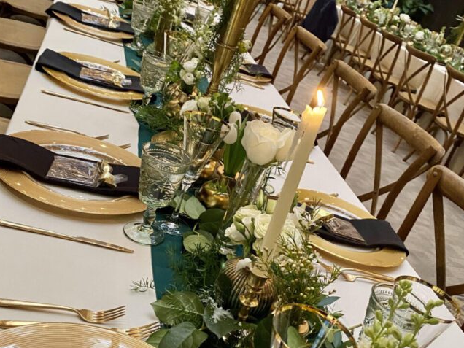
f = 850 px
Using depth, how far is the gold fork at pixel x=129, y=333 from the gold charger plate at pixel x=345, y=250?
1.8 ft
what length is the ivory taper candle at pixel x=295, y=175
0.7 ft
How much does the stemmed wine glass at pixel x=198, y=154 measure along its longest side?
0.7 ft
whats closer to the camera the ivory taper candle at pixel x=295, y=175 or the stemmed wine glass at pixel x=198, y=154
the ivory taper candle
